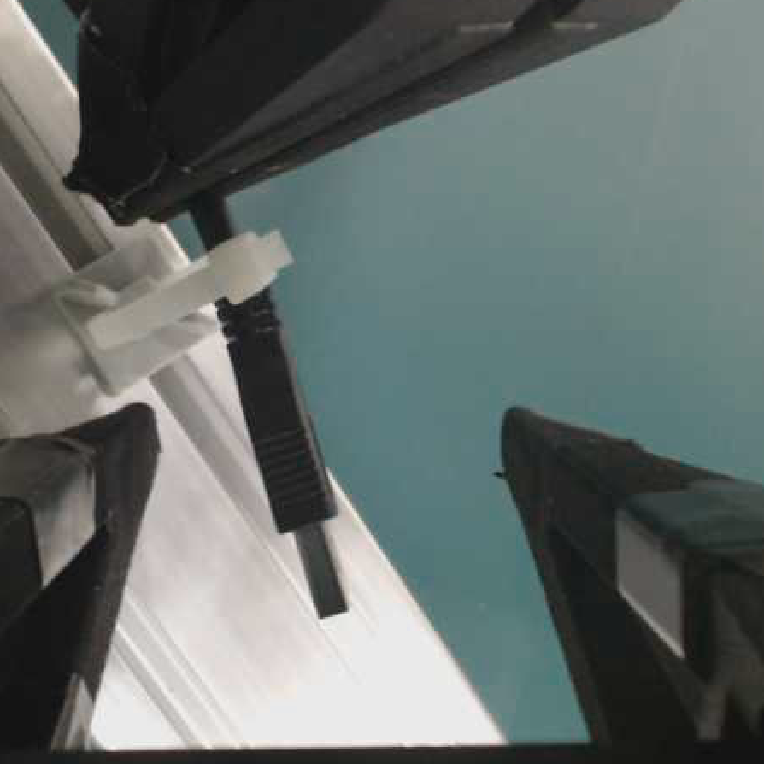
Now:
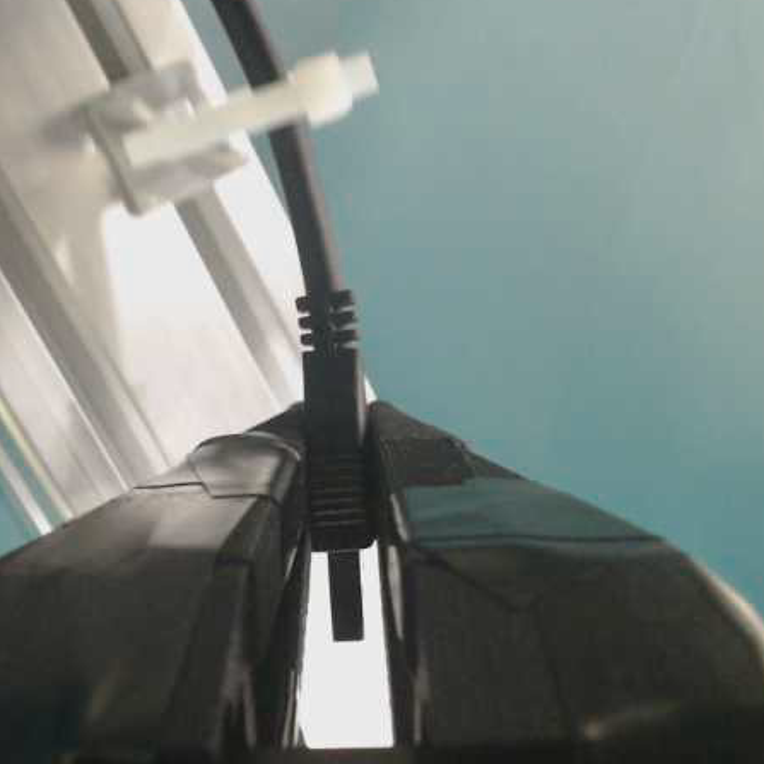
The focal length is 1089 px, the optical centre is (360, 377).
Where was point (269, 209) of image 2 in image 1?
hidden
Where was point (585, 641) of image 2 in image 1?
on the gripper
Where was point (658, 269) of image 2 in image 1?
[657, 354]
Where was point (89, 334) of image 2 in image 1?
hidden
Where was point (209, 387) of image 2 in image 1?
[199, 551]
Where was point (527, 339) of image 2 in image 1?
hidden
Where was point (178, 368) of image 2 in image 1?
[166, 536]
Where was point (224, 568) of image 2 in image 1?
on the gripper
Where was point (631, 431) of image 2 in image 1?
hidden
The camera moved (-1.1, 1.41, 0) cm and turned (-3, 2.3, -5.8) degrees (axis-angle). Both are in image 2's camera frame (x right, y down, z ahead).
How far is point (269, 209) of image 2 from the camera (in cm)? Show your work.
Same point in image 1: hidden, so can't triangulate
Depth by eye ≈ 18.3 cm
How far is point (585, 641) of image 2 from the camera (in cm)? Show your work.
Same point in image 1: it moves with the camera, so can't triangulate
Depth by eye ≈ 8.8 cm
